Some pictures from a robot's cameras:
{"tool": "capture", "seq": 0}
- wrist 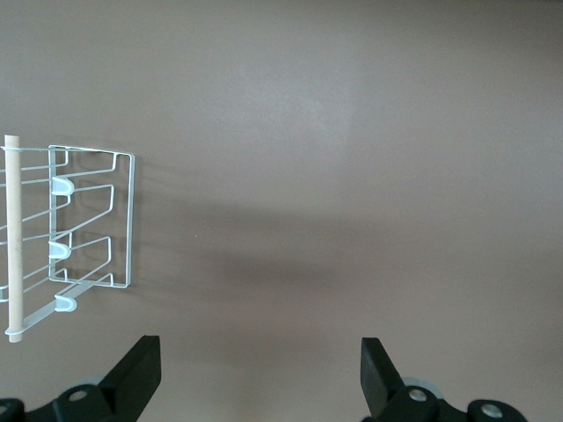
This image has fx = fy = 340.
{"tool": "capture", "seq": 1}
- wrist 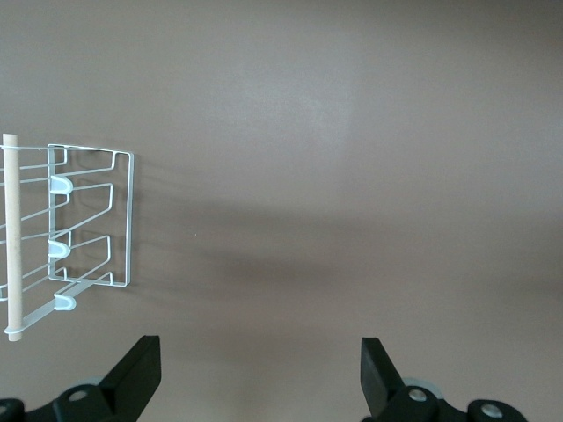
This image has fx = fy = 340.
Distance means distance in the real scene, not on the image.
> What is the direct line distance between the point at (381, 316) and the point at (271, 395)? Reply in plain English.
The real-world distance between the point at (381, 316) and the point at (271, 395) is approximately 0.25 m.
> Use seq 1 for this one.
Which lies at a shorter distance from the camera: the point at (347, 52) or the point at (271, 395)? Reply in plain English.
Of the point at (347, 52) and the point at (271, 395), nearest the camera position is the point at (347, 52).
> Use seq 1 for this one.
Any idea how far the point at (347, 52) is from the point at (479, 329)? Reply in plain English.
The point at (479, 329) lies at a distance from the point at (347, 52) of about 0.52 m.
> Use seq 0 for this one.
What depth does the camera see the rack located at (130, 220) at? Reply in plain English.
Along the camera's viewing axis, the rack located at (130, 220) is 0.56 m out.
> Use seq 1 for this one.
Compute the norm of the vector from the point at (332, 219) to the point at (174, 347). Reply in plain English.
Measured point to point, the point at (332, 219) and the point at (174, 347) are 0.36 m apart.
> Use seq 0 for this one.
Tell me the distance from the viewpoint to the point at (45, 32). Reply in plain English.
The camera's distance to the point at (45, 32) comes out to 0.51 m.
